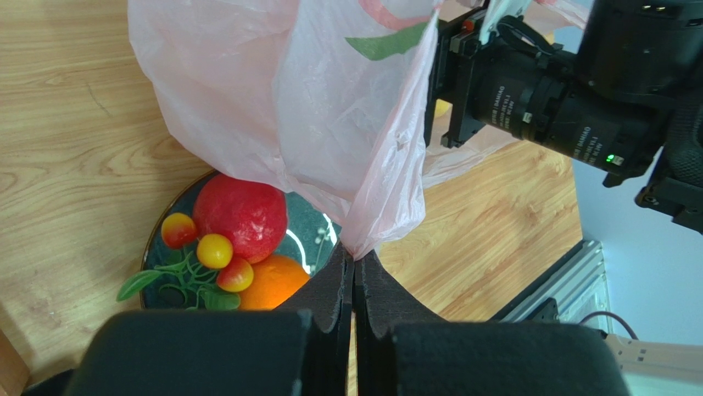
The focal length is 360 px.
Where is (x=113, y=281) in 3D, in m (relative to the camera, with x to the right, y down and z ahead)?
(-0.198, 0.065, 0.288)

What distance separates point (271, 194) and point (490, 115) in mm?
173

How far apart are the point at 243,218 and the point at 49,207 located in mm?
146

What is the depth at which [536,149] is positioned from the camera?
613 mm

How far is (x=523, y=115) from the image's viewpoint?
22.7 cm

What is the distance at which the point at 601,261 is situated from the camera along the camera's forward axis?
760 mm

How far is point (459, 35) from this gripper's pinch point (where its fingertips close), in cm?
16.7

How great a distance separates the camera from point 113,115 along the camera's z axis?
0.283 meters

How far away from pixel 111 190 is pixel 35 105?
0.076m

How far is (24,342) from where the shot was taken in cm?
26.0

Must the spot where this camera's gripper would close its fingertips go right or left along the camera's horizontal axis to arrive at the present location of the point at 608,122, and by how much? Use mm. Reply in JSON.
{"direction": "right", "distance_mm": 146}

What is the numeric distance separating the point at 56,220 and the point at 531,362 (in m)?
0.337

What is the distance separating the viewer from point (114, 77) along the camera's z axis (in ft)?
0.925

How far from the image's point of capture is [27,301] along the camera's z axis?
260mm

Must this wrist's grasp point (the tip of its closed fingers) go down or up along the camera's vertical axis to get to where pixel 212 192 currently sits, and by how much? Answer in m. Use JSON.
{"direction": "up", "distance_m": 0.025}

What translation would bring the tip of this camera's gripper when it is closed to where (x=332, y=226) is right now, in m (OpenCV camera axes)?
(-0.025, 0.008, 0.234)

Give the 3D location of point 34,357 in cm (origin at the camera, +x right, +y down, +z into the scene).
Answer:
(-24.0, 11.6, 26.3)

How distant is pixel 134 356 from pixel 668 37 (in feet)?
0.787

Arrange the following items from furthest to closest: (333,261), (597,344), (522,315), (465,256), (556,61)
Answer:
(522,315)
(465,256)
(556,61)
(333,261)
(597,344)

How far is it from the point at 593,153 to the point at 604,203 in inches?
24.42

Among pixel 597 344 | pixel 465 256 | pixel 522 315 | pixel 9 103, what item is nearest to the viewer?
pixel 597 344

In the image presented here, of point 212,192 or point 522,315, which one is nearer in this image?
point 212,192

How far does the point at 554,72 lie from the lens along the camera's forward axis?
216 millimetres

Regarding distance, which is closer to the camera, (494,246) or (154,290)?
(154,290)

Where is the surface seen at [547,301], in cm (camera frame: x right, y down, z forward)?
(34.6, 18.1, 64.2)

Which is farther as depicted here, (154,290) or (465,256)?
(465,256)

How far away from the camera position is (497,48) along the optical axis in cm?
23.2
